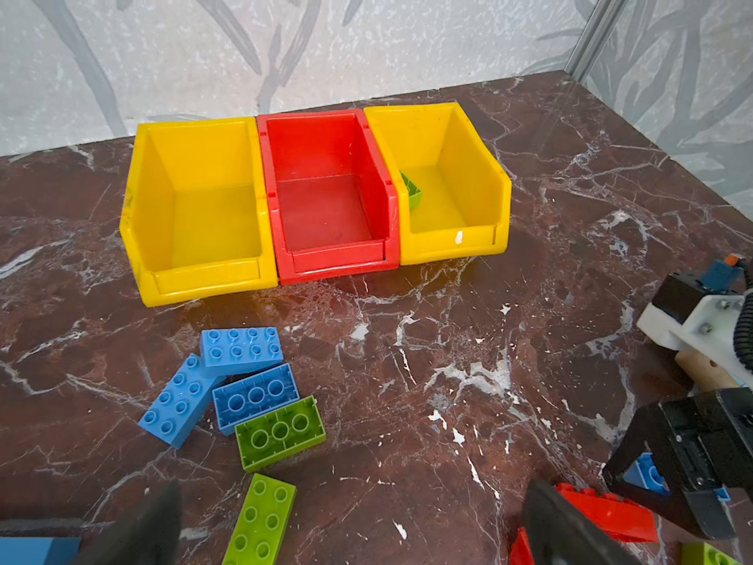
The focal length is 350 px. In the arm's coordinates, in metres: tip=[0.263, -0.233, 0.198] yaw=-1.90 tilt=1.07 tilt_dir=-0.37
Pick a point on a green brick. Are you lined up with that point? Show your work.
Green brick: at (257, 536)
Going straight down, the gripper lands at: (327, 541)
Error right in the picture ≈ -0.048 m
Error up in the picture ≈ 0.002 m
Picture right, in the arm's axes = (cos(yaw), sin(yaw)) = (cos(-1.90), sin(-1.90)) = (-0.323, -0.946)
Picture up, in the arm's axes = (-sin(yaw), cos(yaw)) = (0.946, -0.323)
Move = error right × picture right + error up × picture up = -0.048 × (-0.323, -0.946) + 0.002 × (0.946, -0.323) = (0.017, 0.045) m
Target = tip + move = (0.263, -0.233) + (0.017, 0.045) = (0.280, -0.188) m
Length of the move = √(0.017² + 0.045²) = 0.048 m
Lined up (within 0.02 m)? 0.048 ≥ 0.02, so no
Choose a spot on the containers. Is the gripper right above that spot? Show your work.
Containers: at (329, 257)
Going straight down, the gripper lands at: (327, 541)
Error right in the picture ≈ -0.007 m
Error up in the picture ≈ 0.215 m
Picture right, in the arm's axes = (cos(yaw), sin(yaw)) = (cos(-1.90), sin(-1.90)) = (-0.323, -0.946)
Picture up, in the arm's axes = (-sin(yaw), cos(yaw)) = (0.946, -0.323)
Move = error right × picture right + error up × picture up = -0.007 × (-0.323, -0.946) + 0.215 × (0.946, -0.323) = (0.206, -0.063) m
Target = tip + move = (0.263, -0.233) + (0.206, -0.063) = (0.469, -0.296) m
Length of the move = √(0.206² + (-0.063)²) = 0.215 m
Lined up (within 0.02 m)? 0.215 ≥ 0.02, so no
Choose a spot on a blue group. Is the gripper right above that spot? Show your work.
Blue group: at (242, 348)
Going straight down, the gripper lands at: (327, 541)
Error right in the picture ≈ -0.076 m
Error up in the picture ≈ 0.123 m
Picture right, in the arm's axes = (cos(yaw), sin(yaw)) = (cos(-1.90), sin(-1.90)) = (-0.323, -0.946)
Picture up, in the arm's axes = (-sin(yaw), cos(yaw)) = (0.946, -0.323)
Move = error right × picture right + error up × picture up = -0.076 × (-0.323, -0.946) + 0.123 × (0.946, -0.323) = (0.141, 0.032) m
Target = tip + move = (0.263, -0.233) + (0.141, 0.032) = (0.404, -0.201) m
Length of the move = √(0.141² + 0.032²) = 0.145 m
Lined up (within 0.02 m)? 0.145 ≥ 0.02, so no
